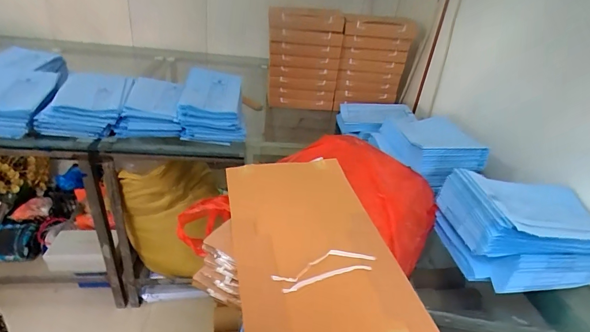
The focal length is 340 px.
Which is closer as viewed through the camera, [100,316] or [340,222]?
[340,222]

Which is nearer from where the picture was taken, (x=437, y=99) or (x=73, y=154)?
(x=73, y=154)

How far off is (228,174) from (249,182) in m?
0.06

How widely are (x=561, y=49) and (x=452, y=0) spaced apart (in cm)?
39.8

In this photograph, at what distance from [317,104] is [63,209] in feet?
5.11

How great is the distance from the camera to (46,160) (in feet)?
7.31

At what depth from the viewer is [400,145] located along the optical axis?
1095 mm

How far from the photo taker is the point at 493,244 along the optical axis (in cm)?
65.6

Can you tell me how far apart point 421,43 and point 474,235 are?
0.83 metres

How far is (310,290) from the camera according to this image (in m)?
0.58

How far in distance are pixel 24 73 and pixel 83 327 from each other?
1.15m

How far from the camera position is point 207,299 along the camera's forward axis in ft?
5.26

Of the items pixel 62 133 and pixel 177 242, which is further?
pixel 177 242

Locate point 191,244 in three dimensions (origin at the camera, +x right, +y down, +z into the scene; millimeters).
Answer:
(-239, 181, 791)

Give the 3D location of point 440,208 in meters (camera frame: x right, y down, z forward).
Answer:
(0.356, 0.104, 0.840)

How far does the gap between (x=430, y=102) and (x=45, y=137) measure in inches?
57.73

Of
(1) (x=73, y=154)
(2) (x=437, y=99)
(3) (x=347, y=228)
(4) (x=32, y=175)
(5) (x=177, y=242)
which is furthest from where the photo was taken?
(4) (x=32, y=175)

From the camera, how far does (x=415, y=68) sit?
137.0 cm

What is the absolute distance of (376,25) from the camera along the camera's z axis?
118.3 cm

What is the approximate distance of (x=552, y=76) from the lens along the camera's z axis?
1251mm

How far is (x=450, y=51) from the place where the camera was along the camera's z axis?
4.220 feet

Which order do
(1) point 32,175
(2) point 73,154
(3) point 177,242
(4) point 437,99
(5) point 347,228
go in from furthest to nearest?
1. (1) point 32,175
2. (3) point 177,242
3. (4) point 437,99
4. (2) point 73,154
5. (5) point 347,228

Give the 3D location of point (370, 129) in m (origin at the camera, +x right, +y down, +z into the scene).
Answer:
(0.275, -0.134, 1.249)
